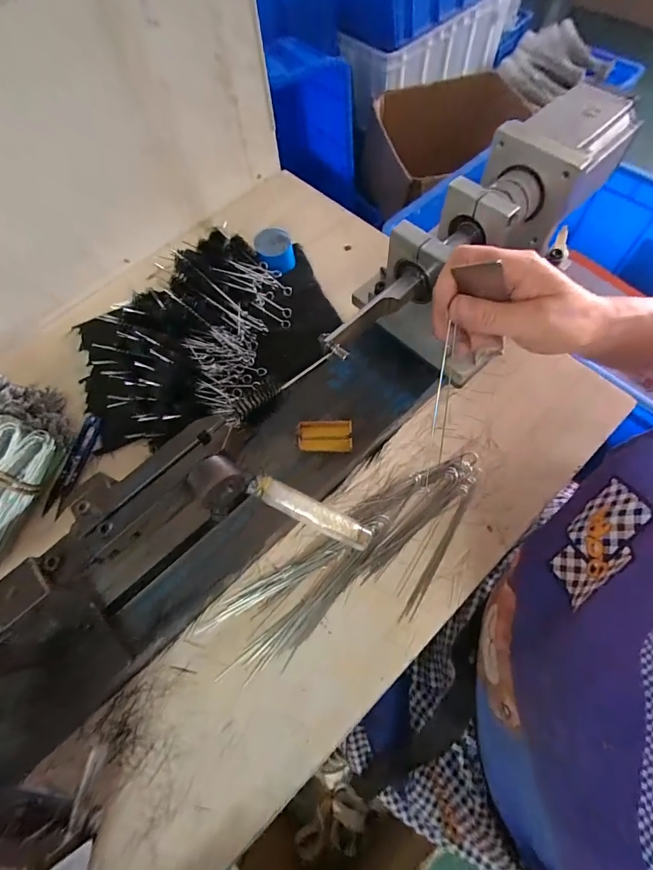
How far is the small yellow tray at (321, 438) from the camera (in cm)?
38.6
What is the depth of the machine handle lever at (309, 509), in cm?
27.7
